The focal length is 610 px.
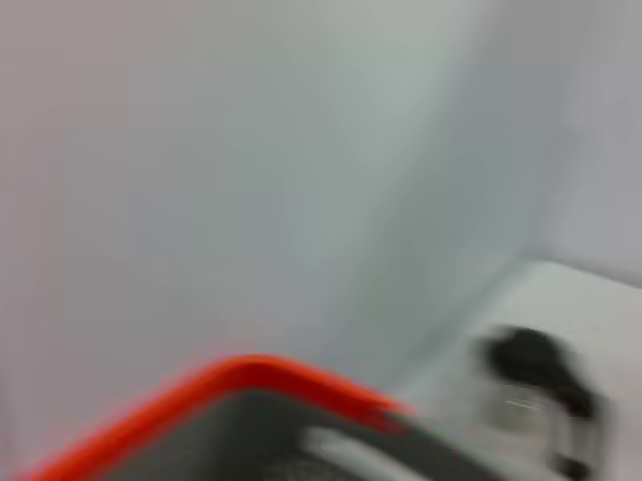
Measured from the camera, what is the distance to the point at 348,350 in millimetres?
543

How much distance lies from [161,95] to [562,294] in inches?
27.40

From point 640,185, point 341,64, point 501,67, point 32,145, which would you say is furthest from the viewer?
point 640,185

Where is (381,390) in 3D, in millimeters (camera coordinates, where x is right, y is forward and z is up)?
(69, 630, -150)

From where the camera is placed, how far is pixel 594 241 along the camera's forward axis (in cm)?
90.2

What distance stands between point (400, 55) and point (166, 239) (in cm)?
21.9

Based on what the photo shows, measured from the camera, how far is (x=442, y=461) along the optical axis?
0.38 meters

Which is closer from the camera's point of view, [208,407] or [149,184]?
[149,184]

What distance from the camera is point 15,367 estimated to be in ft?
0.98

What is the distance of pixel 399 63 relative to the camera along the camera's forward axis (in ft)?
1.44

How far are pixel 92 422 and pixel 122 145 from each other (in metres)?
0.16

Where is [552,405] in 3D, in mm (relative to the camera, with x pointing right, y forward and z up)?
(213, 552, -144)

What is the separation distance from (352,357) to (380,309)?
0.167ft

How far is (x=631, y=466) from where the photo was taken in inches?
23.04

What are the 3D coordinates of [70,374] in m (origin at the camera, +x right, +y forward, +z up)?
(-0.128, 0.325, -0.068)

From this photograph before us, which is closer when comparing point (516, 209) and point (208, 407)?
point (208, 407)

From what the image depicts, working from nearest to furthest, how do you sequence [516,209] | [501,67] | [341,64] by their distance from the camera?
[341,64] < [501,67] < [516,209]

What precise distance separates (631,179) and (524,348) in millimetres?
409

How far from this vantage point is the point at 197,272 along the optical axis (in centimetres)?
36.5

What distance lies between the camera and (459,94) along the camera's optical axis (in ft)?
1.72

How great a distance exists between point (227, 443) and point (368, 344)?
7.31 inches

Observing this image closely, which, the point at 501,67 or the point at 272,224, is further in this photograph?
the point at 501,67

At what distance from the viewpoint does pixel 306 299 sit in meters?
0.46
